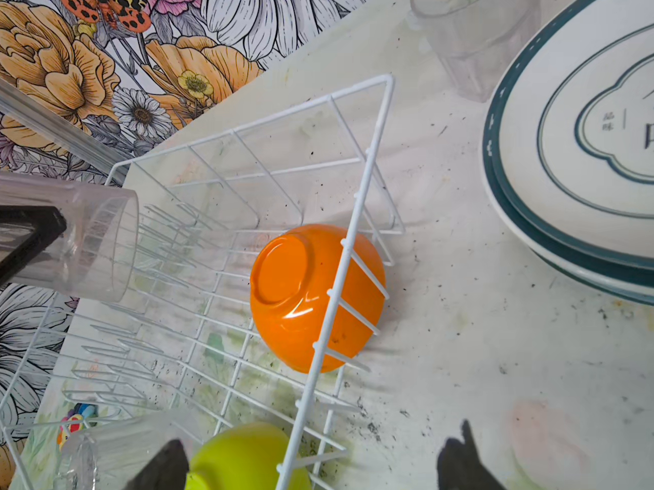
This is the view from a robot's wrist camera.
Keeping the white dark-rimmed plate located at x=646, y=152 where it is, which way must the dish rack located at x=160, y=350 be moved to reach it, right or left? right
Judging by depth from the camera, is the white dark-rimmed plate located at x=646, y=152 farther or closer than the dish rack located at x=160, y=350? closer
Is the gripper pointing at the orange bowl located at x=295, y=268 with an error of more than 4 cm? Nope
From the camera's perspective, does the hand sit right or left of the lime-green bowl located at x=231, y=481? right
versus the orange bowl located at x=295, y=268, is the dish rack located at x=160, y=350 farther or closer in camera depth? farther
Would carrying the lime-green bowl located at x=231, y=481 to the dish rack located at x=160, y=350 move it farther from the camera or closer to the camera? farther
